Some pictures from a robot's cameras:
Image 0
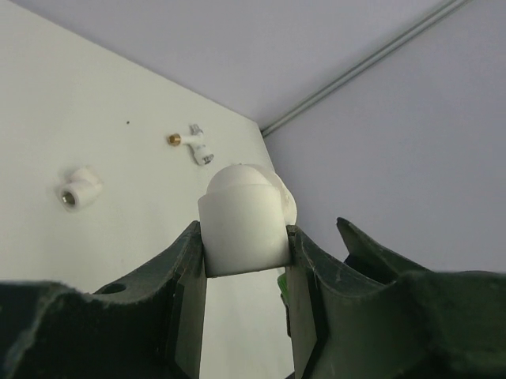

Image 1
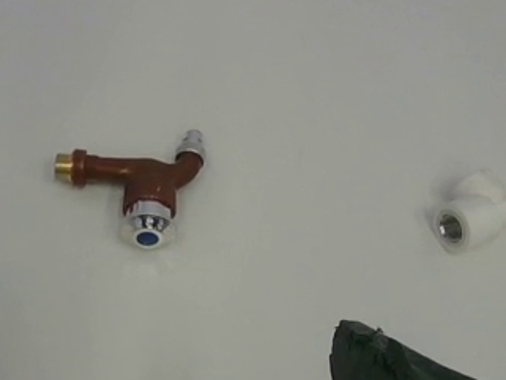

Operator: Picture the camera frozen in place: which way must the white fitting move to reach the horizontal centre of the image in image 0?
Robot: right
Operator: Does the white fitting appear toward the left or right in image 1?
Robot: right
